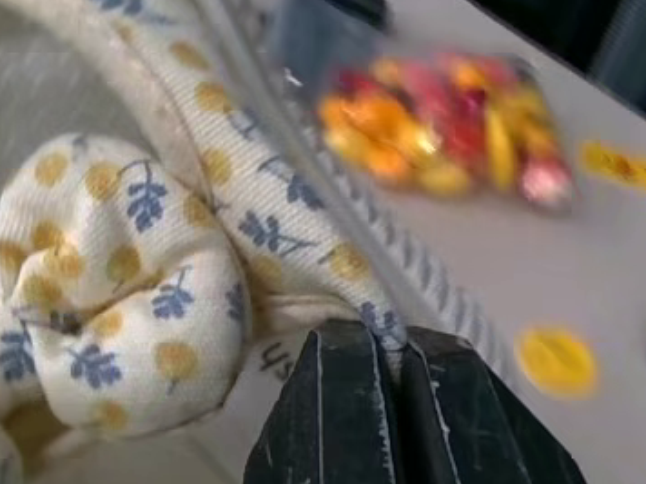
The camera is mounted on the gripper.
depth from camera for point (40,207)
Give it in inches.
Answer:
Close to 3.8in.
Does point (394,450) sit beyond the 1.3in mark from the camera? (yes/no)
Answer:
Yes
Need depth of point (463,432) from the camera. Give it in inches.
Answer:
The depth is 2.7in.
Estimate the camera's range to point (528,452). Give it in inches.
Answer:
It's about 2.7in away.
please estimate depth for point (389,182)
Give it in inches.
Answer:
Estimated at 17.2in.
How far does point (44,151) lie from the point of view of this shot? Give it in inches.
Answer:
3.8in.
